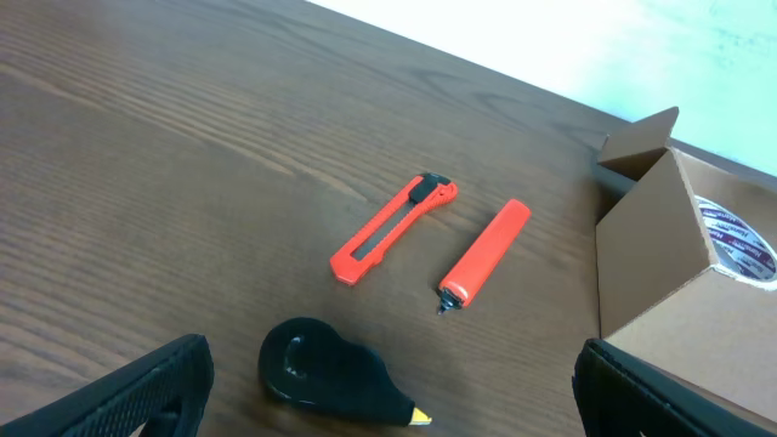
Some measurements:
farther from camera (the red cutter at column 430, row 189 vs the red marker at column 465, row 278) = red cutter
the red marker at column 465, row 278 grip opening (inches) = 0.8
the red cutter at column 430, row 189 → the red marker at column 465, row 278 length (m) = 0.096
